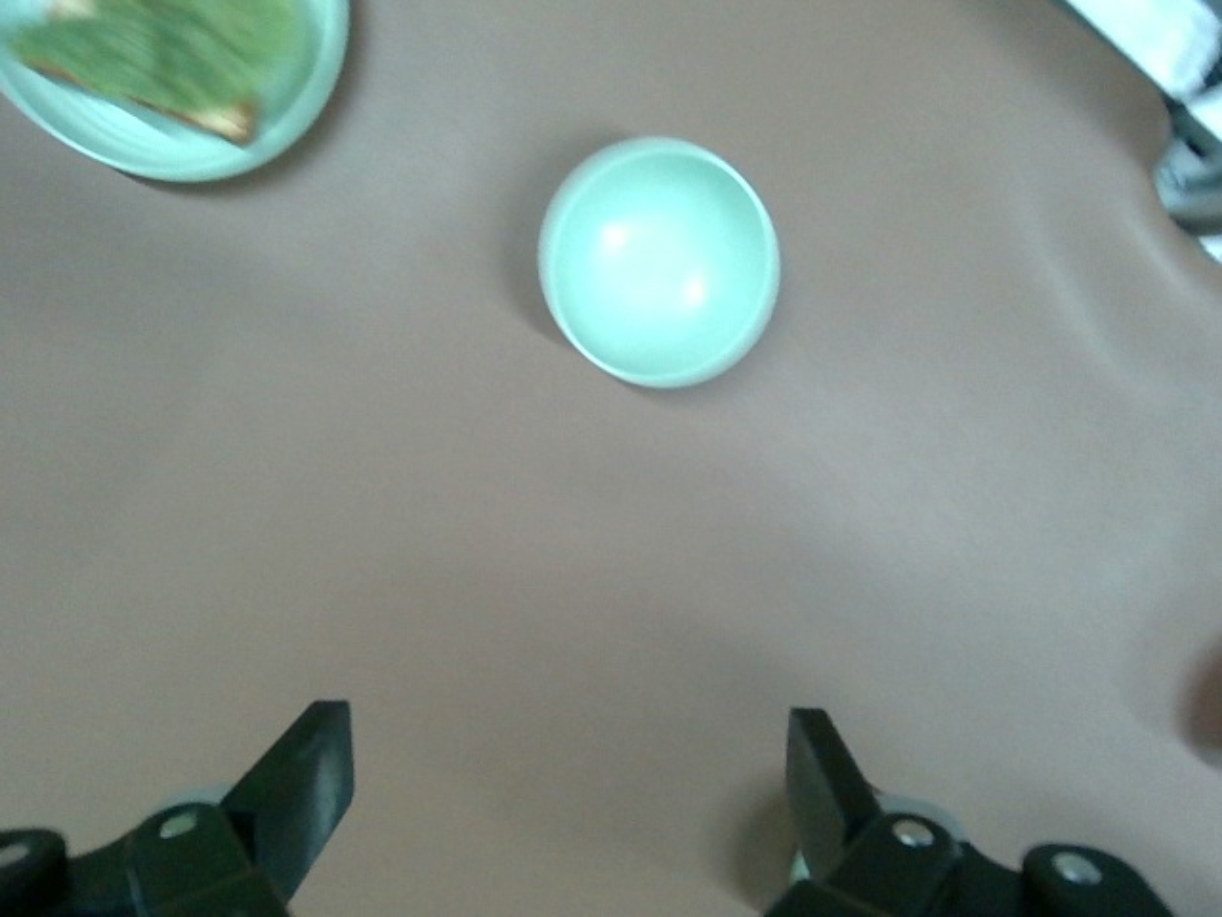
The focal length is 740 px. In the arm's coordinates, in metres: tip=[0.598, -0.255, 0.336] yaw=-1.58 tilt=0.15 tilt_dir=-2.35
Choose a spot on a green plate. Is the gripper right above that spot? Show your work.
Green plate: pixel (210, 157)
Going straight down, the gripper lands at: (544, 461)
Gap right in the image ≈ -0.190 m
Gap up in the image ≈ 0.191 m
Image right, in the arm's axes = (cos(yaw), sin(yaw)) = (cos(-1.58), sin(-1.58)) = (-0.009, -1.000)
Image up, in the arm's axes = (-sin(yaw), cos(yaw)) = (1.000, -0.009)
Move = gap right × image right + gap up × image up = -0.190 × (-0.009, -1.000) + 0.191 × (1.000, -0.009) = (0.193, 0.188) m
New position = tip + move = (0.598, -0.255) + (0.193, 0.188) = (0.791, -0.067) m
Distance to move = √(0.193² + 0.188²) = 0.269 m
Lined up (within 0.02 m)? 0.269 ≥ 0.02, so no
